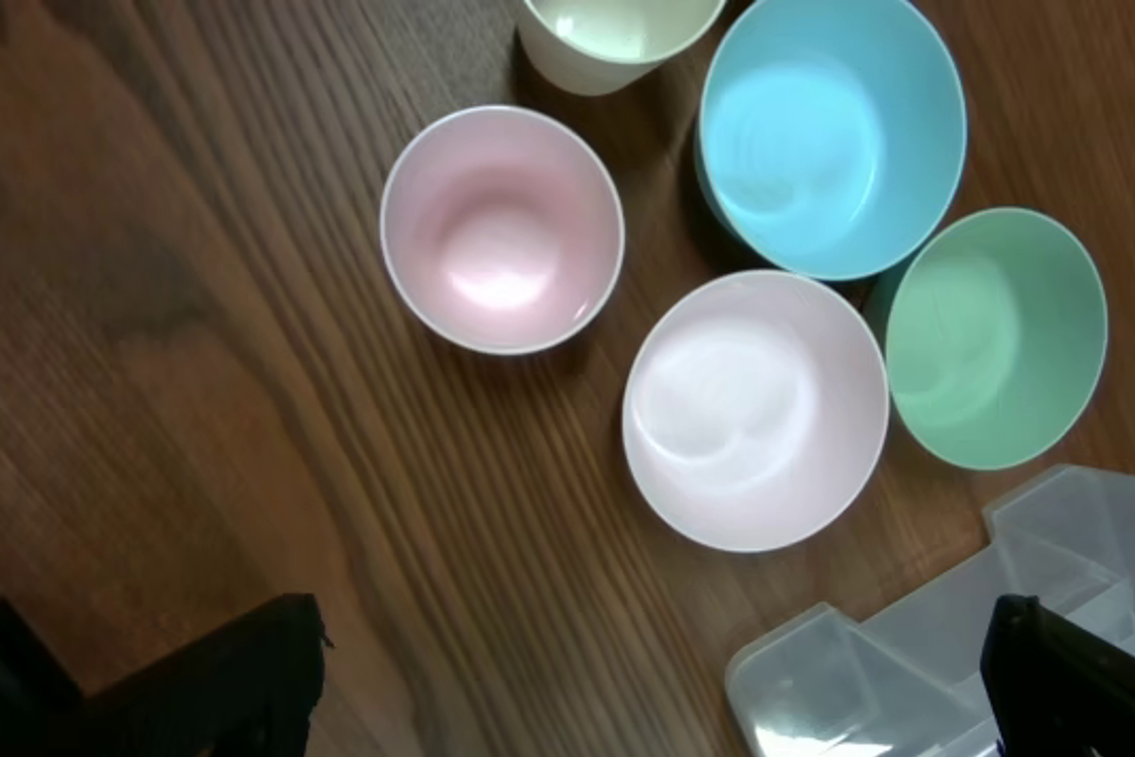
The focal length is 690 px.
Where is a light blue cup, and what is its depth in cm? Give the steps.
Position in the image: (834, 126)
Edges: (700, 140), (966, 140)
Apparent span = 966 - 700 = 266 px
Physical span ≈ 11.4 cm
Distance = focal length * physical span / apparent span = 690 * 11.4 / 266 = 29.6 cm
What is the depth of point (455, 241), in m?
0.291
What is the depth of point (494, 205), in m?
0.292
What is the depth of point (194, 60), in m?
0.261
